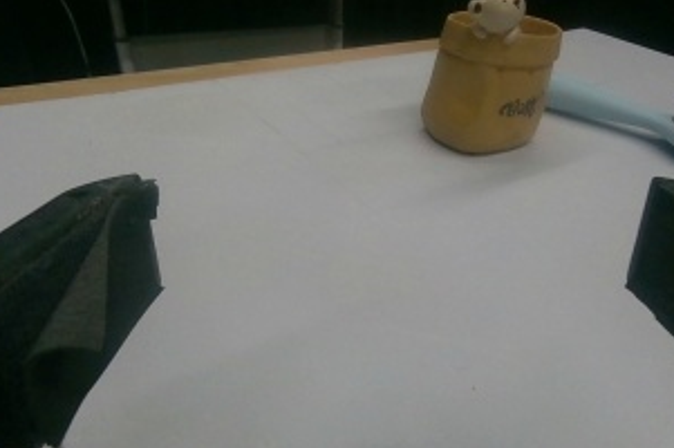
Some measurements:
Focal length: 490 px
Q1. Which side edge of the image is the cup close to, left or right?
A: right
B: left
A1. A

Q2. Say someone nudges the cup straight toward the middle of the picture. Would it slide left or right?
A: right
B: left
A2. B

